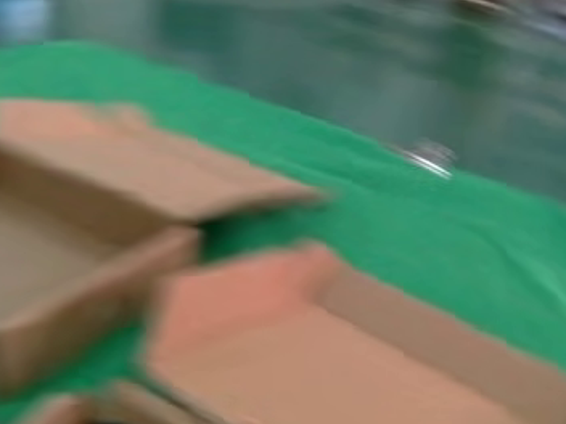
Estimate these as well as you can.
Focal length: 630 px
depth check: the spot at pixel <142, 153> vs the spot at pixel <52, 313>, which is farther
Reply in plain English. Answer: the spot at pixel <142, 153>
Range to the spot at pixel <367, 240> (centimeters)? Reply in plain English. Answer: It's 60.5 cm away.
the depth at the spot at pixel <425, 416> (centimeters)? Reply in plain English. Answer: About 38.8 cm from the camera.
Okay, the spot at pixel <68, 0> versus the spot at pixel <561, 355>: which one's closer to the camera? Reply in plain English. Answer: The spot at pixel <561, 355> is nearer.
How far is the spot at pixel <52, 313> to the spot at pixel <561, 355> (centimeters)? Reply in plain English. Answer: About 36.9 cm, straight-line.
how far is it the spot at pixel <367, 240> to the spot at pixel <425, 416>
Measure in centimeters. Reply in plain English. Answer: That's roughly 24.1 cm.
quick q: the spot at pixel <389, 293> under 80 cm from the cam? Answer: yes
